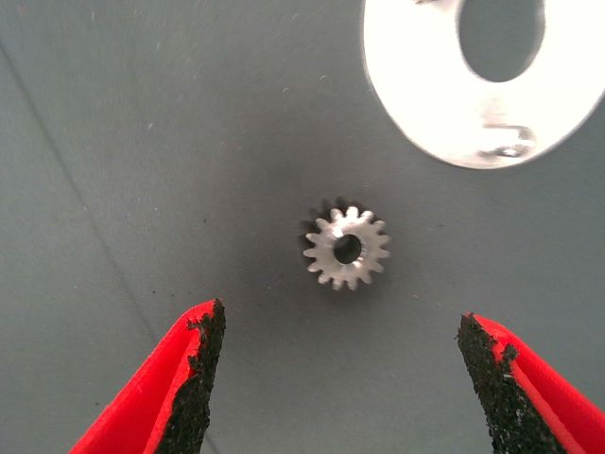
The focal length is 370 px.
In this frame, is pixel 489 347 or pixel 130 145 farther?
pixel 130 145

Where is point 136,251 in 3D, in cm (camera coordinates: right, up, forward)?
(-8.5, -1.0, 18.2)

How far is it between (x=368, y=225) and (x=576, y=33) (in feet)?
0.463

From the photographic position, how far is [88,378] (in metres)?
0.195

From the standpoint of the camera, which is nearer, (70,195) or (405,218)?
(70,195)

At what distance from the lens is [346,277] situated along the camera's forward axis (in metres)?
0.179

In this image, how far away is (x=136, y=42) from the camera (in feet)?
0.520

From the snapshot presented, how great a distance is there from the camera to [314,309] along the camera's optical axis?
0.673 feet

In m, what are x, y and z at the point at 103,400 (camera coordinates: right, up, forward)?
(-0.112, -0.093, 0.199)

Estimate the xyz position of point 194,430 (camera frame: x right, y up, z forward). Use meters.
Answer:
(-0.023, -0.039, 0.072)

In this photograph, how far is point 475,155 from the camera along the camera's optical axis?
0.189 metres

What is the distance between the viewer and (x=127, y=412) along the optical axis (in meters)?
0.063

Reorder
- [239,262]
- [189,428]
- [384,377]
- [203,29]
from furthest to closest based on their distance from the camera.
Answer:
[384,377] → [239,262] → [203,29] → [189,428]

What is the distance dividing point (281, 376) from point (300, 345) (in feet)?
0.074

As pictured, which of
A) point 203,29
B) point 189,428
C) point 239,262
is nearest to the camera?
point 189,428

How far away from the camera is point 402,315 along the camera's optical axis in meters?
0.215

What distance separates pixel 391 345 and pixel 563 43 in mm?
183

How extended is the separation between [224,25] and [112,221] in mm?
105

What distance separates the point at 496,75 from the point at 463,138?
3.7cm

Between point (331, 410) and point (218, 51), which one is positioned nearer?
point (218, 51)

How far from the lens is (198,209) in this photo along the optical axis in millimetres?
181

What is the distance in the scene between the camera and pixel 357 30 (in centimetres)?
17.1

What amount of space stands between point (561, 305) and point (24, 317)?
30.6 cm
